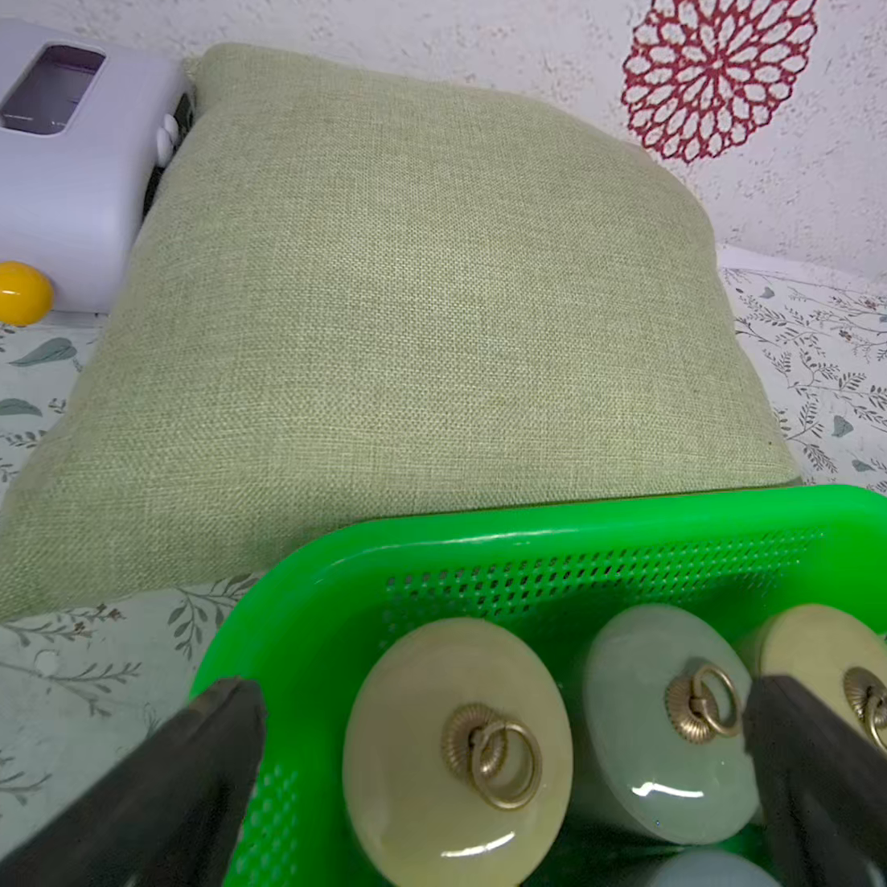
Which way is the green basket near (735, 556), left or right of the gripper jaws?

right

Determine if the end effector, advanced 380 mm along its pointing direction, would still be short of the green basket. Answer yes or no.

No.

